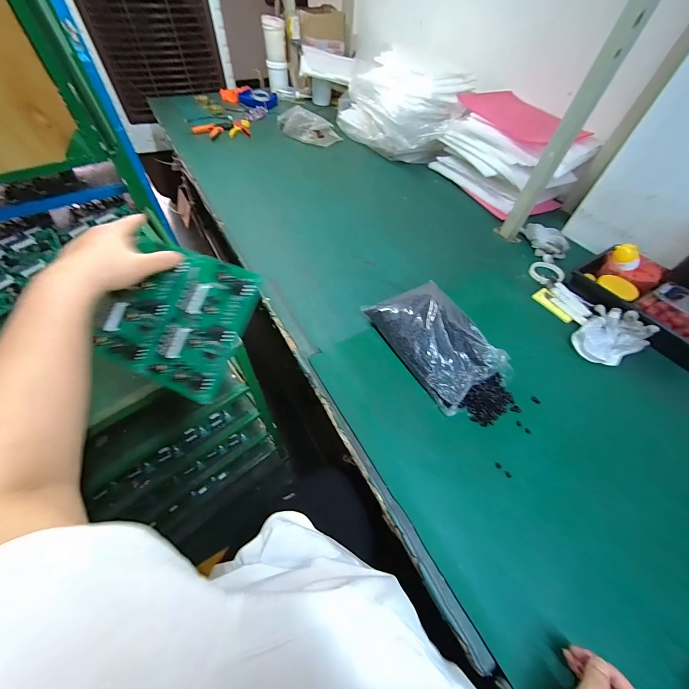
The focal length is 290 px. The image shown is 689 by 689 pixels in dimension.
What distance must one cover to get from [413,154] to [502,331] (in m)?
0.830

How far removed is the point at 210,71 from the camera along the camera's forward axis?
5.665 feet

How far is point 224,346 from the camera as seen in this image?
1.149 feet

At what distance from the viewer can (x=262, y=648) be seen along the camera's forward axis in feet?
0.564

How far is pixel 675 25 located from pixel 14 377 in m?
1.630

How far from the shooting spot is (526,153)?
3.033 ft

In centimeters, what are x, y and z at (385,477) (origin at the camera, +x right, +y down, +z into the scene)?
(7.1, 23.0, 50.4)

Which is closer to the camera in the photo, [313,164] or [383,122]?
[383,122]

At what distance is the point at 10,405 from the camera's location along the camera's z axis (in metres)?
0.234

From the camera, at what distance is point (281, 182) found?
1229 millimetres

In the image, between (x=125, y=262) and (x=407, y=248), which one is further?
(x=407, y=248)

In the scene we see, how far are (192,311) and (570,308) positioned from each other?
0.889 m

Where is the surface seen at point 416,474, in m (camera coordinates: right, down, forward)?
(0.128, 0.233, 0.520)

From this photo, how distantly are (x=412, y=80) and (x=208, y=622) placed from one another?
1.562 metres

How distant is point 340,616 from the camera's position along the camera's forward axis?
0.222 metres

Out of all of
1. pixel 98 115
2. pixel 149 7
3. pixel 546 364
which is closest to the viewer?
pixel 98 115

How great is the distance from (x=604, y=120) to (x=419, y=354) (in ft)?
3.797

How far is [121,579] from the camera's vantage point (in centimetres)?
18.2

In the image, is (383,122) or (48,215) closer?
(48,215)

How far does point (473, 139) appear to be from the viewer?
1043mm

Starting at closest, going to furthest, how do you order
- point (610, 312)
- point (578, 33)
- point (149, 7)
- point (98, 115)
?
point (98, 115) < point (610, 312) < point (578, 33) < point (149, 7)

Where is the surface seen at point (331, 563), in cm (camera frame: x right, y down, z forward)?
(-1.7, 28.6, 38.1)

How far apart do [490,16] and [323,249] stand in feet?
4.062
